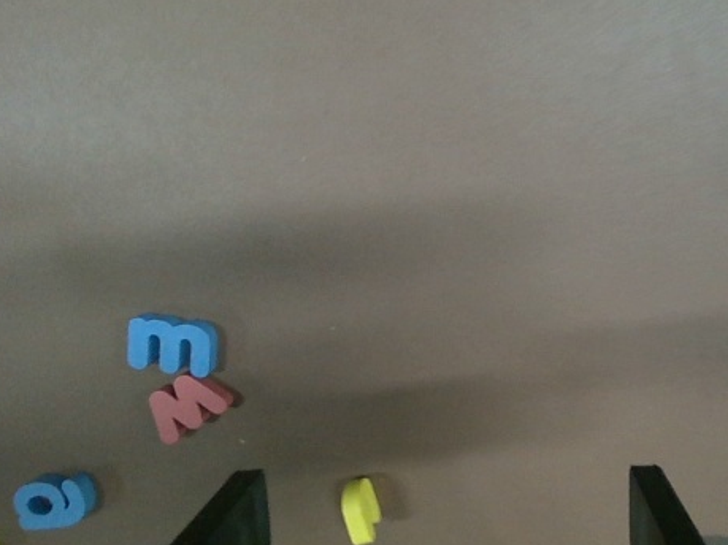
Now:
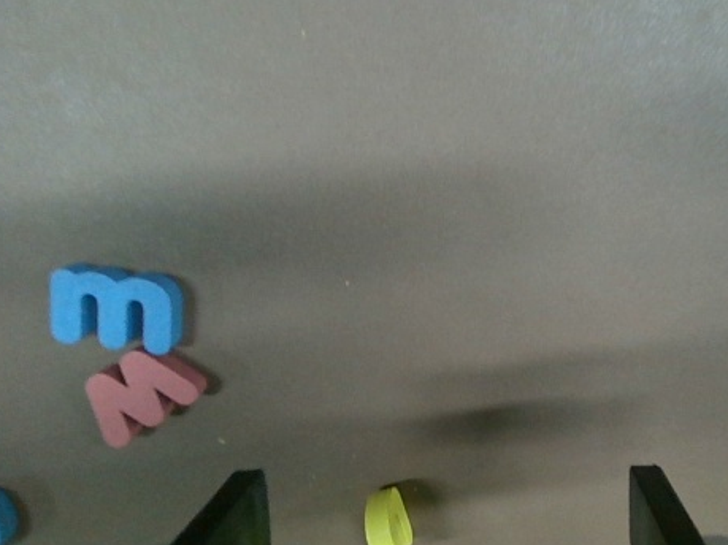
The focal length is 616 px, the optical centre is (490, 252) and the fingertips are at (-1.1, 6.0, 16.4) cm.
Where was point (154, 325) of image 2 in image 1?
[198, 357]
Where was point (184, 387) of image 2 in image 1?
[217, 401]
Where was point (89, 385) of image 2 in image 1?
[151, 399]
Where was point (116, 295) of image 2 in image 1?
[173, 336]
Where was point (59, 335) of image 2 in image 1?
[132, 363]
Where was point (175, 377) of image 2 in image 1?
[211, 394]
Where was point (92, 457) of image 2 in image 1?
[151, 451]
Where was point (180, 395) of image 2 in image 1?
[214, 407]
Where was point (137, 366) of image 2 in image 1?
[185, 386]
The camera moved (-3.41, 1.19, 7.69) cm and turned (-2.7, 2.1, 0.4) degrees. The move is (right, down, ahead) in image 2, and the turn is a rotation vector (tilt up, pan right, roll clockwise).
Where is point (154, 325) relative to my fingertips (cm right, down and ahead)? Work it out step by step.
In image 1: (198, 357)
Lens distortion: small
Corrected for the turn = (198, 357) rotated by (2.7, -2.1, -0.4) degrees = (173, 331)
Shift in x = 173 - 154 = 19 px
Pixels from centre = 173 - 490 = -317 px
Depth = (focal length * move right - pixels from centre * move ahead) / shift = (616 * (-3.41) - (-317) * 7.69) / 19 = (-2100.56 - (-2437.73)) / 19 = 337.17 / 19 = 17.7 cm
Right of the camera = (x - centre x) * depth / focal length = (154 - 490) * 17.7 / 616 = -9.7 cm
Down from the camera = (y - centre y) * depth / focal length = (325 - 252) * 17.7 / 616 = 2.1 cm
Offset = (right, down, depth) - fingertips = (-9.7, 2.1, 17.7) - (-1.1, 6.0, 16.4) = (-8.6, -3.9, 1.3) cm
Would the fingertips close on that exact spot? no
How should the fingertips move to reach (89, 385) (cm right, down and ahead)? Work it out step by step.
In image 1: (151, 399)
Lens distortion: small
Corrected for the turn = (151, 399) rotated by (2.7, -2.1, -0.4) degrees = (126, 374)
Shift in x = 126 - 89 = 37 px
Pixels from centre = 126 - 490 = -364 px
Depth = (focal length * move right - pixels from centre * move ahead) / shift = (616 * (-3.41) - (-364) * 7.69) / 37 = (-2100.56 - (-2799.16)) / 37 = 698.6 / 37 = 18.9 cm
Right of the camera ≈ -12.5 cm
Down from the camera ≈ 4.1 cm
Offset = (right, down, depth) - fingertips = (-12.5, 4.1, 18.9) - (-1.1, 6.0, 16.4) = (-11.4, -1.9, 2.5) cm
Would the fingertips close on that exact spot? no
